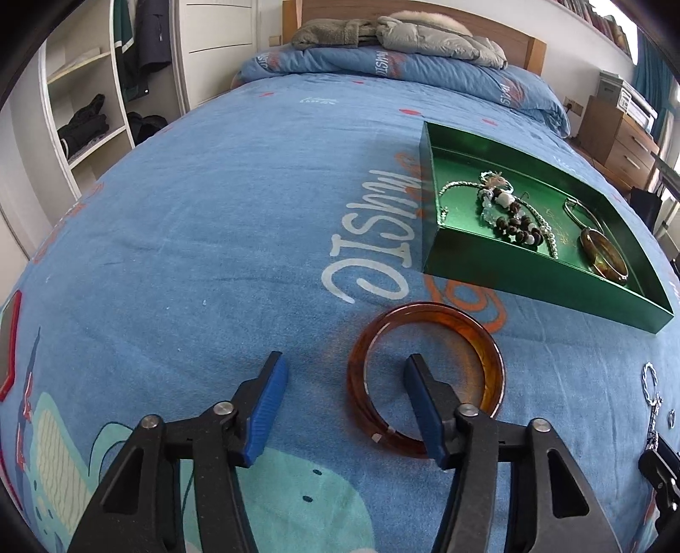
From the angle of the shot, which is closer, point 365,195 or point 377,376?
point 377,376

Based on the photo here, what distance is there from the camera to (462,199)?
0.202m

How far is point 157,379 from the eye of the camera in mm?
107

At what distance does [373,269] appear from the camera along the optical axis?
14.9cm

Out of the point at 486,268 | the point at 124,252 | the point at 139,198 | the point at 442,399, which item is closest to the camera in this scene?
the point at 442,399

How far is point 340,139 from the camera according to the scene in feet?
0.912

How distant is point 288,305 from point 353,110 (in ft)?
1.310

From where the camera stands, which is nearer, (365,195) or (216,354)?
(216,354)

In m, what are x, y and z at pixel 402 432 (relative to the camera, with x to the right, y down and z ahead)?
(0.024, 0.062, 0.100)

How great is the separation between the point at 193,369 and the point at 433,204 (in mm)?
162

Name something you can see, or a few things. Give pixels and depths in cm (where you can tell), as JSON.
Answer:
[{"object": "green tray", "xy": [510, 267], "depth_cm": 12.9}, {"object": "amber bangle", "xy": [425, 311]}]

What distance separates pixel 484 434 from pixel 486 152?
1.047 ft

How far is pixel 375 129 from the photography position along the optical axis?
30.8cm

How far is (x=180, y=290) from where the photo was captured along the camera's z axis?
14.0 centimetres

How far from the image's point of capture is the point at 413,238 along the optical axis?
16.7cm

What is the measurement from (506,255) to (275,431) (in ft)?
0.479

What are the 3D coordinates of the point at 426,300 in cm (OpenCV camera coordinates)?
(4.4, 0.6, 13.8)

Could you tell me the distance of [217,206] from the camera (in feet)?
0.628
